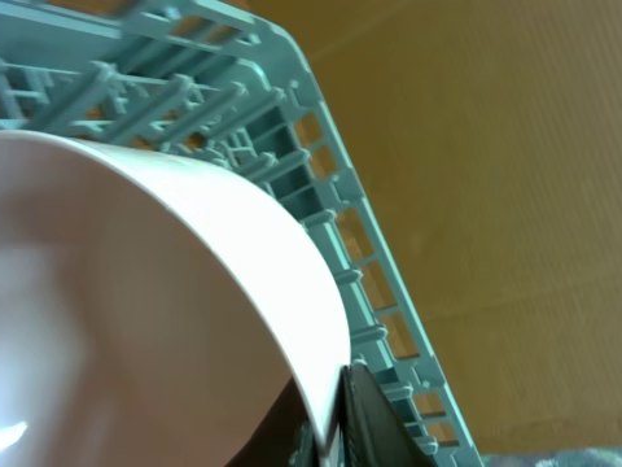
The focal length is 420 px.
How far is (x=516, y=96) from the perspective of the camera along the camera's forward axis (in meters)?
0.457

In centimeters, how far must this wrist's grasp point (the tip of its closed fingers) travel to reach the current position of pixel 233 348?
4.9

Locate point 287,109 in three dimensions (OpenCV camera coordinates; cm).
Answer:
(-2.2, -11.6, 39.4)

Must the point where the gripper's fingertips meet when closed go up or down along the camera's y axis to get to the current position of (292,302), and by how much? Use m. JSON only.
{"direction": "up", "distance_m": 0.021}

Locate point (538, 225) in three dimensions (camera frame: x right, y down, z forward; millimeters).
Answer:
(267, -10, 479)

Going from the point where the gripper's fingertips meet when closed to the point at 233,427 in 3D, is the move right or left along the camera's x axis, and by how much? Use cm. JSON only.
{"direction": "left", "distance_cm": 2.9}

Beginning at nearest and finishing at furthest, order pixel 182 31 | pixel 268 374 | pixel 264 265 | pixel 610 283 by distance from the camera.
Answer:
pixel 264 265 → pixel 268 374 → pixel 182 31 → pixel 610 283

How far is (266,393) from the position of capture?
0.132 metres

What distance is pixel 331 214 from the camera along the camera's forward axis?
0.366 metres

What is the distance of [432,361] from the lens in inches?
15.23

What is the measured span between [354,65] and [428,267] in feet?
0.911

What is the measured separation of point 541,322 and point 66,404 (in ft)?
1.697

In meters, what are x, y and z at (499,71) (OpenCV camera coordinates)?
(0.212, -0.181, 0.459)

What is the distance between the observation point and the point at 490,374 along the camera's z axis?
547 mm

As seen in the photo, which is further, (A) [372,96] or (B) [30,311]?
(A) [372,96]

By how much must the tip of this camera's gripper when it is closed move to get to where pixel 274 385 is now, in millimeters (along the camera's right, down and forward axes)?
(-15, 12, 35)

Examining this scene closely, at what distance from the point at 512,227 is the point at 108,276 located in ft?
1.539

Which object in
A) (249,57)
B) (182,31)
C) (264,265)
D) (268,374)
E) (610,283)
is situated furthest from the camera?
(610,283)

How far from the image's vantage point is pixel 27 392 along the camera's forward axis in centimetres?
13.1

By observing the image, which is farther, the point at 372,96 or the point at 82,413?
the point at 372,96

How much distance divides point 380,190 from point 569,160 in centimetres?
22.1

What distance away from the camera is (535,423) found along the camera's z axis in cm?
53.6

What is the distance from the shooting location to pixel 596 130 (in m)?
0.431

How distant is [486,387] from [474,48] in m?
0.428

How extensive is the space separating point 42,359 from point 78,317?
0.052 ft

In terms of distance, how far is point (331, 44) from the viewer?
0.536 metres
